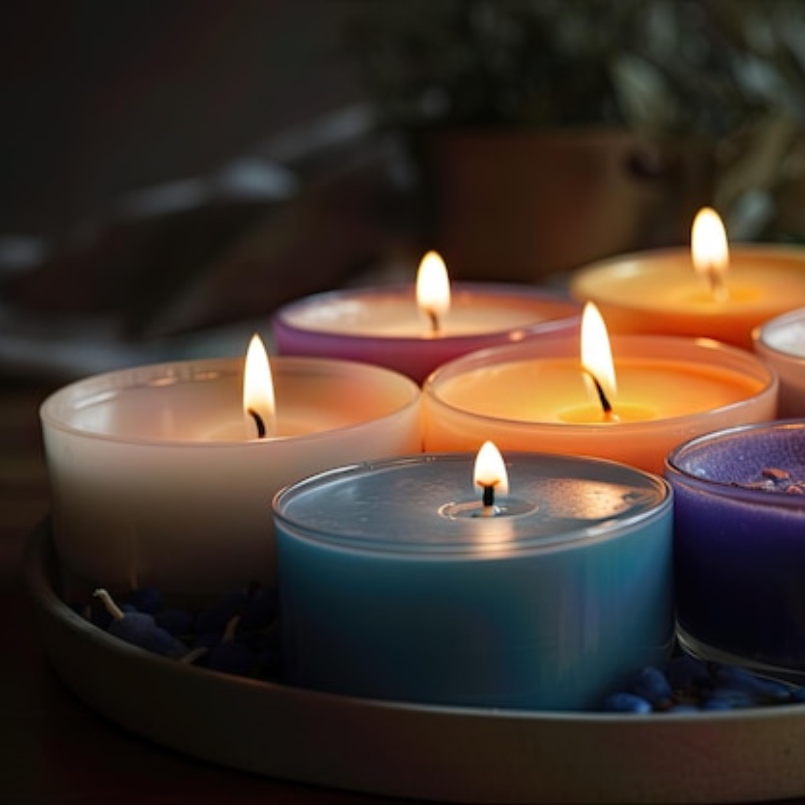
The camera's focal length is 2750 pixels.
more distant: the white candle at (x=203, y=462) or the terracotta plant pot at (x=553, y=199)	The terracotta plant pot
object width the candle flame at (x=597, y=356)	0.7 centimetres
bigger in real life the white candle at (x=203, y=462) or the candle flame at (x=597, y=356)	The white candle
